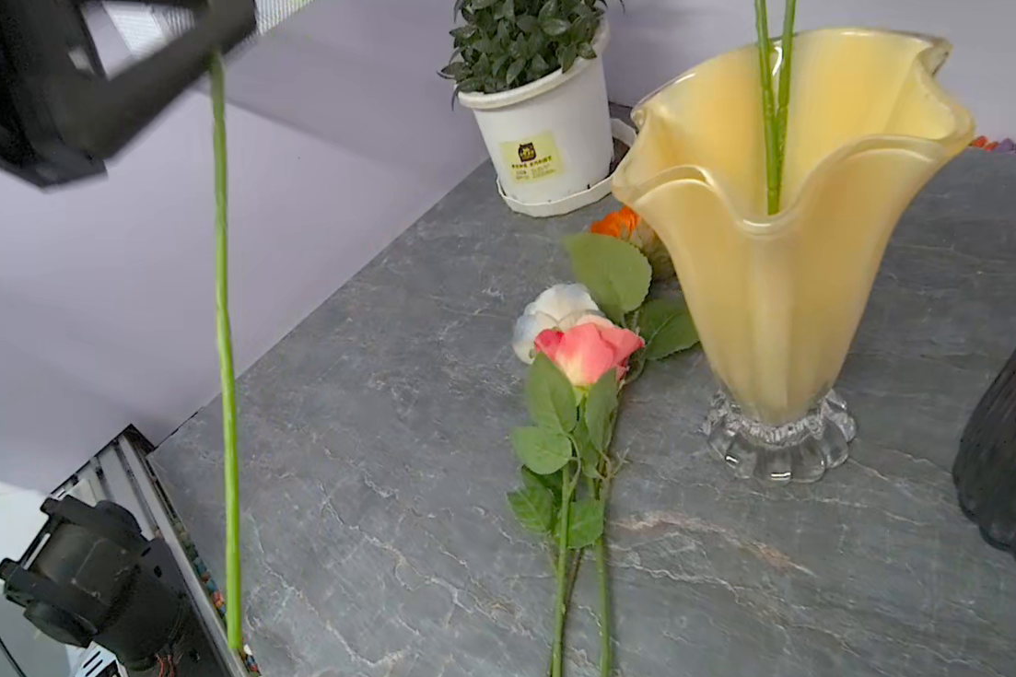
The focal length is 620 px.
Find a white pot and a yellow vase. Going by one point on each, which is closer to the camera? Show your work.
White pot: pixel (544, 122), depth ≈ 63.1 cm
Yellow vase: pixel (778, 275), depth ≈ 28.7 cm
Depths: 28.7 < 63.1
Closer: yellow vase
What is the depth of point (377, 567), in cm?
49.4
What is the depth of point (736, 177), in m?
0.333
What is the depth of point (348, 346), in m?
0.697
